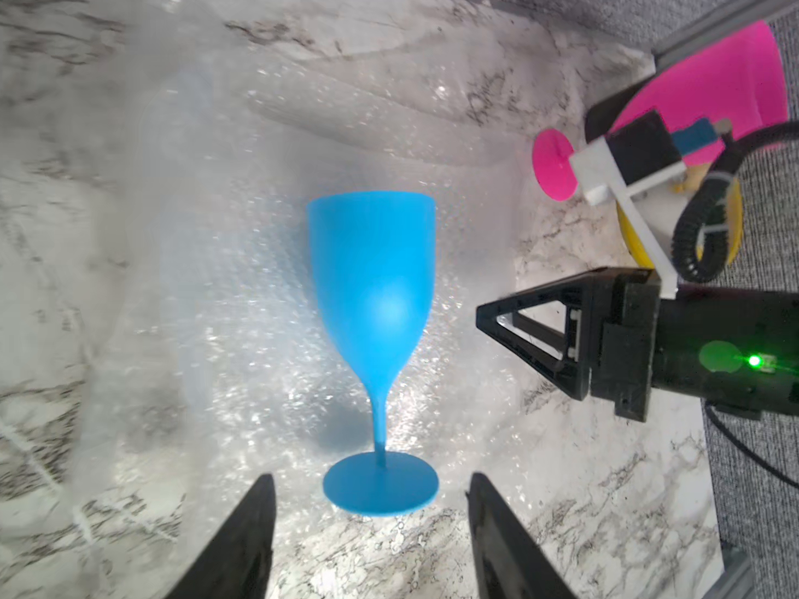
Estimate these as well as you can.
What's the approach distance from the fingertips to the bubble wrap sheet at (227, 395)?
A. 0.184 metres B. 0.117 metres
B
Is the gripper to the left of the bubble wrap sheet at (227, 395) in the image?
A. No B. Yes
A
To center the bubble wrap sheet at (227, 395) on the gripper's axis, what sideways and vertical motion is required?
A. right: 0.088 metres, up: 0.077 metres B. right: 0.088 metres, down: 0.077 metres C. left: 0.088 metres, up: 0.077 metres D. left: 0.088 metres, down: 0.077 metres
D
